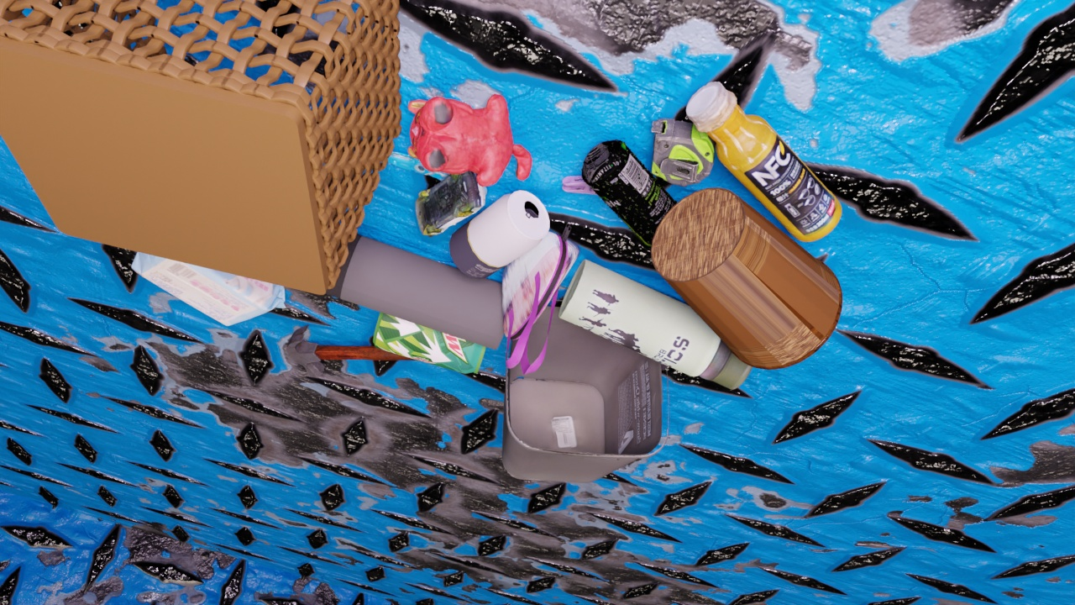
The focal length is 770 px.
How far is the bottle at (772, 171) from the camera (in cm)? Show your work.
Edge pixels: (695, 92), (831, 231)
Real size parallel to the image plane ~ 17.8 cm
Size in pixels = sqrt((831 - 695)**2 + (231 - 92)**2) = 194 px
Distance from the camera = focal length * real size / size in pixels = 770 * 17.8 / 194 = 70.6 cm
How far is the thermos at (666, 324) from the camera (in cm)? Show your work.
Edge pixels: (567, 286), (750, 368)
Real size parallel to the image plane ~ 23.7 cm
Size in pixels = sqrt((750 - 567)**2 + (368 - 286)**2) = 201 px
Distance from the camera = focal length * real size / size in pixels = 770 * 23.7 / 201 = 90.8 cm
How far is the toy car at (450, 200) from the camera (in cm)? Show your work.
Edge pixels: (418, 226), (485, 187)
Real size parallel to the image plane ~ 8.3 cm
Size in pixels = sqrt((485 - 418)**2 + (226 - 187)**2) = 78 px
Distance from the camera = focal length * real size / size in pixels = 770 * 8.3 / 78 = 81.9 cm
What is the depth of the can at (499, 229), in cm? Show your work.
Edge pixels: (455, 265), (544, 205)
Real size parallel to the image plane ~ 11.8 cm
Size in pixels = sqrt((544 - 455)**2 + (265 - 205)**2) = 107 px
Distance from the camera = focal length * real size / size in pixels = 770 * 11.8 / 107 = 84.9 cm
